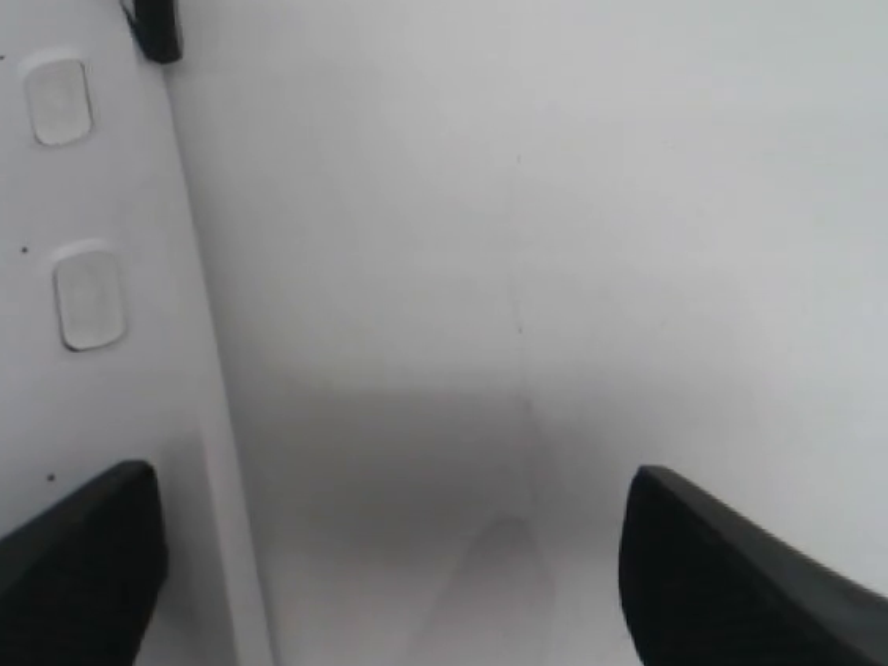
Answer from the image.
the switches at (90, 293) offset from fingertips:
left by 2.1 inches, up by 1.3 inches and forward by 1.2 inches
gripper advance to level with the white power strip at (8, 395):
0.8 inches
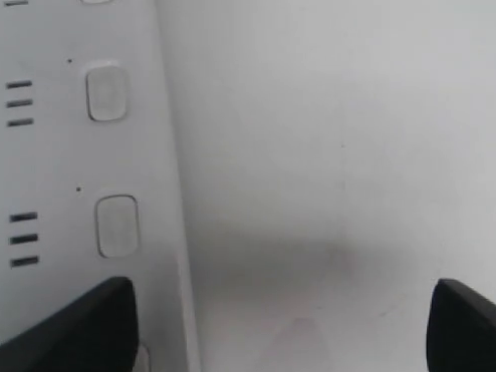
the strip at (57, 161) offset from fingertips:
left by 2.5 inches, up by 1.3 inches and forward by 1.5 inches
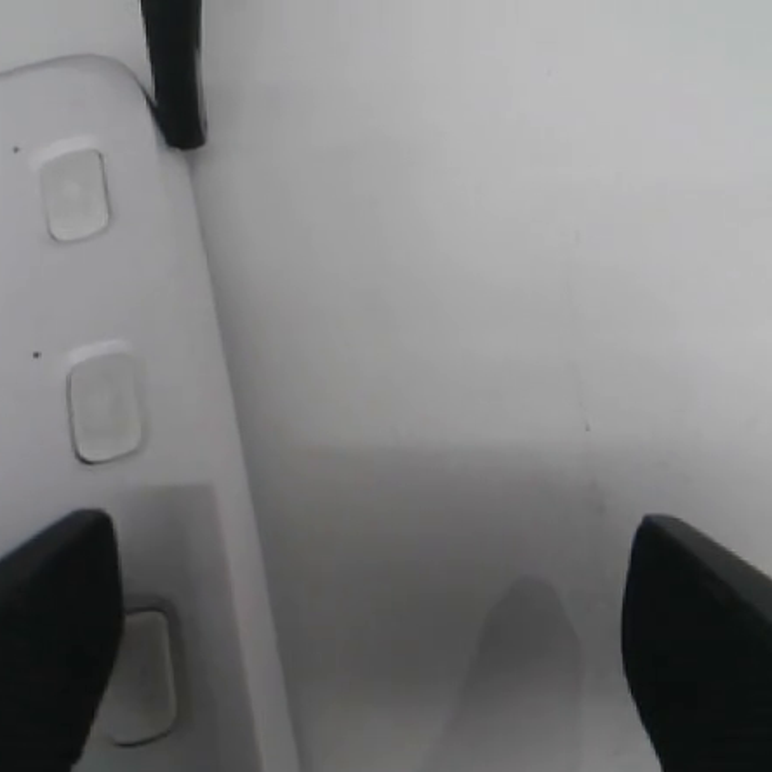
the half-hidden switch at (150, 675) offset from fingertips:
left by 1.2 inches, down by 0.3 inches and back by 0.0 inches
